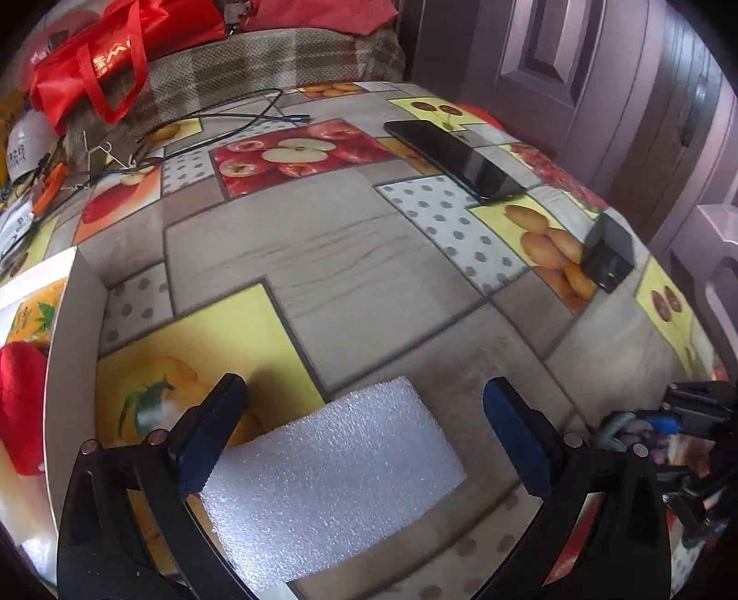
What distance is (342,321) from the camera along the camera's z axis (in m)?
0.136

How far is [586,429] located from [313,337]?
0.510ft

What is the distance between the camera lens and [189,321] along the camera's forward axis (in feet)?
0.410

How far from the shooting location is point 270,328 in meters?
0.129

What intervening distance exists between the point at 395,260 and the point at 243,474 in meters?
0.133

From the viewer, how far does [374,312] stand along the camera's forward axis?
14.0cm

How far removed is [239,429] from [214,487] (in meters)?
0.029

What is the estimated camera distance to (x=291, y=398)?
4.38 inches

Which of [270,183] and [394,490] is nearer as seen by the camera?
[394,490]

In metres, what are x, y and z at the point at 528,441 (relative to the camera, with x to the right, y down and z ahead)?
(0.049, 0.042, 0.068)

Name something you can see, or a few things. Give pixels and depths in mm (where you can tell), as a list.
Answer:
- white tray [69, 323]
- white foam block [332, 480]: 83 mm
- black charger plug [609, 259]
- red soft toy [19, 406]
- black phone [455, 159]: 245 mm

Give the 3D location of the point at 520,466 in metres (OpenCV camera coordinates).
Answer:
(0.049, 0.052, 0.069)

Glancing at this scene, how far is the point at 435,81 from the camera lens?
53.7 cm

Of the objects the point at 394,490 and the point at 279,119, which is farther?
the point at 279,119

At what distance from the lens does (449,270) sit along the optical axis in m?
0.163

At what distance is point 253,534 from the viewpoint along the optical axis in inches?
2.64

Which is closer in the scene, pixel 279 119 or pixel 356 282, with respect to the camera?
pixel 356 282

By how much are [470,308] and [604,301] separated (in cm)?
13.5
